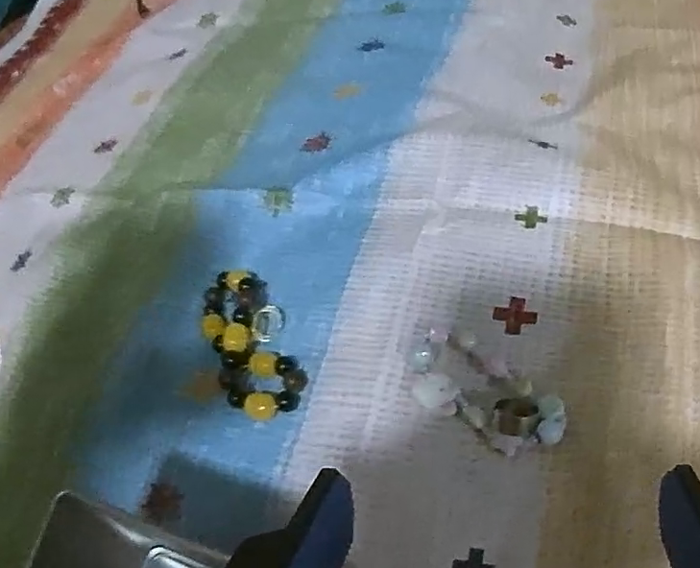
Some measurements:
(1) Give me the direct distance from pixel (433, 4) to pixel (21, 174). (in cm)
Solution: My estimate is 37.5cm.
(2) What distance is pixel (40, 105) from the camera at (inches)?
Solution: Somewhere near 20.6in.
